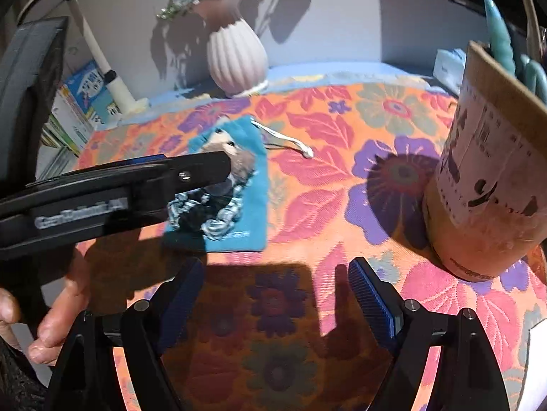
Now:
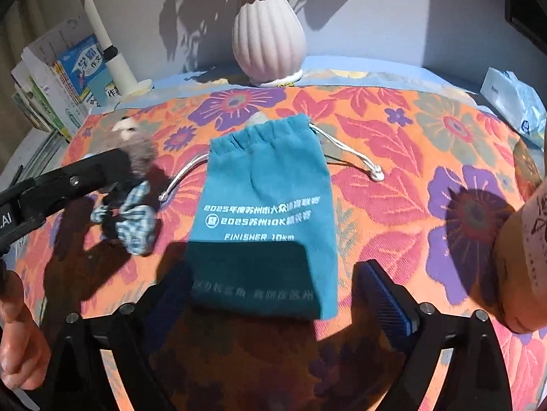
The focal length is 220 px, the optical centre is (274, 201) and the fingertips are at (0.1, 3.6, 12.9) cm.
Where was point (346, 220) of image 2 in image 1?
[281, 185]
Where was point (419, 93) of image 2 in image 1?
[364, 85]
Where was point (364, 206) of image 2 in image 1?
[296, 174]
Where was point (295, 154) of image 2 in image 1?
[243, 142]
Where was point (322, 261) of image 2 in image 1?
[257, 212]
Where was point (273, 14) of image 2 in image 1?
[235, 38]
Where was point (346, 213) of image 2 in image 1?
[281, 180]
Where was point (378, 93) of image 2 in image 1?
[325, 91]
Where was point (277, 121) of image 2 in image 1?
[230, 121]
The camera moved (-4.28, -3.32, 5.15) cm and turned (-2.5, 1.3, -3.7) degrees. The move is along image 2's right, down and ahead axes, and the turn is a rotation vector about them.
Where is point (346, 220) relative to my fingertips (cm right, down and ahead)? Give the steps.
Same point in image 1: (281, 185)
Lens distortion: small
With the camera's turn undone = (281, 185) rotated by (2.5, -1.3, 3.7) degrees = (277, 176)
Parallax in x = 277 - 346 = -69 px
Pixels from centre = 277 - 274 = 3 px
Depth = (focal length · move right - pixels from centre · move ahead) / parallax = (220 · (-4.28) - 3 · 5.15) / (-69) = (-941.6 - 15.45) / (-69) = -957.05 / (-69) = 13.9 cm
Right of the camera ≈ 4.7 cm
Down from the camera ≈ 1.2 cm
From the fingertips = (right, down, depth) - fingertips = (4.7, 1.2, 13.9) - (0.1, 3.6, 12.9) = (4.6, -2.4, 1.0) cm
If I closed now, would that point be between the fingertips? no
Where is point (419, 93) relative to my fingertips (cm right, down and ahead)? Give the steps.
Same point in image 1: (364, 85)
Lens distortion: too large to triangulate
Estimated depth ≈ 19.1 cm
Right of the camera ≈ 16.7 cm
Down from the camera ≈ -12.6 cm
From the fingertips = (right, down, depth) - fingertips = (16.7, -12.6, 19.1) - (0.1, 3.6, 12.9) = (16.6, -16.2, 6.2) cm
If I closed now, would that point be between the fingertips? no
